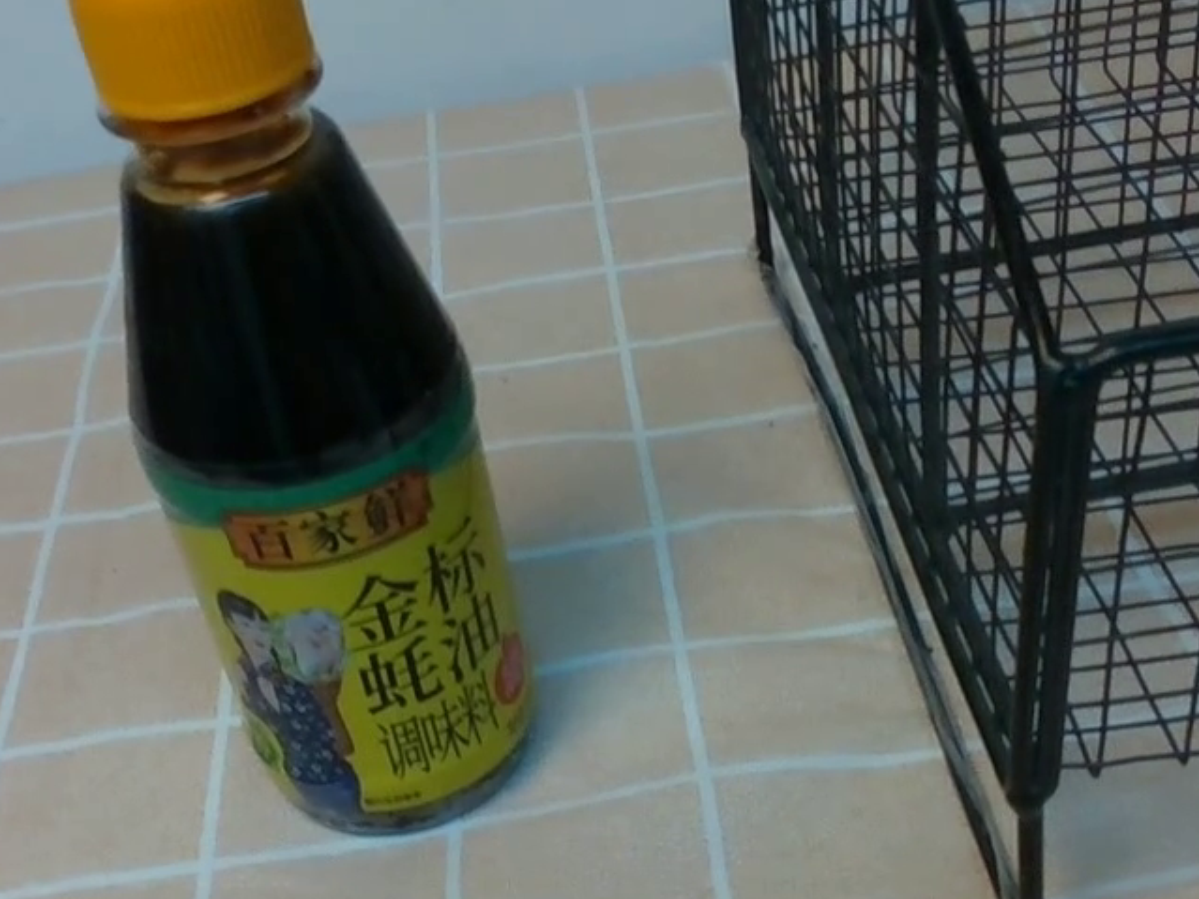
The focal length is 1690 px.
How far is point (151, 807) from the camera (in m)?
0.336
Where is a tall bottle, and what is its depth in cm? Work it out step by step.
Position in the image: (303, 378)
Endpoints: (131, 419), (460, 350)
Span in pixels = √((460 − 131)² + (419 − 350)²) = 336 px
Real span ≈ 5.2 cm
Distance from the camera = focal length × real span / span in pixels = 1690 × 5.2 / 336 = 26.2 cm
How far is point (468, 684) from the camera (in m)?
0.300
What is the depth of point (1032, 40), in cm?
50.9
